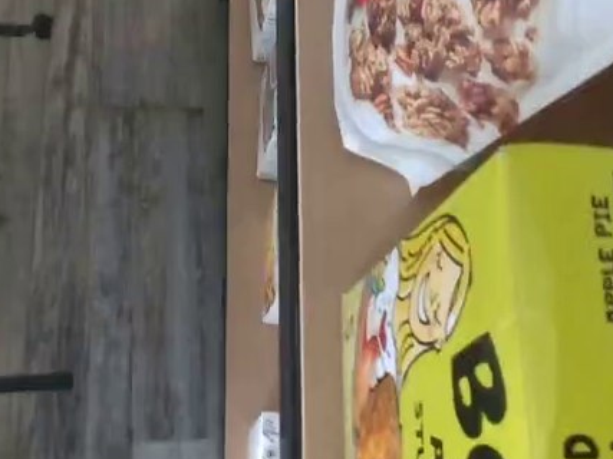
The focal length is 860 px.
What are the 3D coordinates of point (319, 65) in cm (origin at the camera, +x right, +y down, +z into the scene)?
(0.5, -6.9, 36.1)

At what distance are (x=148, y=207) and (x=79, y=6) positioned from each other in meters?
0.302

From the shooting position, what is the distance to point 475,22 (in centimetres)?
25.6

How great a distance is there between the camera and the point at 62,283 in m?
1.041

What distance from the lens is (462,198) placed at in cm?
21.1

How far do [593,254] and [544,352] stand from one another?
24 millimetres

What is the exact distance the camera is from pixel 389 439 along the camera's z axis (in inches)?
9.84

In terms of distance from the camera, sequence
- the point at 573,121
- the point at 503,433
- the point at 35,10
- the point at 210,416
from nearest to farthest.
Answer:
the point at 503,433, the point at 573,121, the point at 210,416, the point at 35,10

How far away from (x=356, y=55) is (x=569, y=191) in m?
0.151

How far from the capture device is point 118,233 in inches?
42.13

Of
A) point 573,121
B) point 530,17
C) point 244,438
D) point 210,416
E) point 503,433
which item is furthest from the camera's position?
point 210,416

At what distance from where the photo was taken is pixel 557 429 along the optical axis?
0.559 ft

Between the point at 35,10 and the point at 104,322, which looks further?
the point at 35,10

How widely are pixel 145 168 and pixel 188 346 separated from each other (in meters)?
0.235

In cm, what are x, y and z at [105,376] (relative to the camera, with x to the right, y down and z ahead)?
(-23.3, 17.0, 101.4)

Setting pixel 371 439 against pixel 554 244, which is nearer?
pixel 554 244

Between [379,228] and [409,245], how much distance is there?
0.091m

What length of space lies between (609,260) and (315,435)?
159 mm

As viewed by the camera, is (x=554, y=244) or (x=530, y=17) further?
(x=530, y=17)

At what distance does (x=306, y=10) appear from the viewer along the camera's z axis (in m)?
0.369

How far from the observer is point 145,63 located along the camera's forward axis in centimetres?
114.9

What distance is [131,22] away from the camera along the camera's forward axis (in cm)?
116.6

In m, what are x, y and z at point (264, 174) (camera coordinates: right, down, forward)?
(-0.049, -0.066, 1.023)
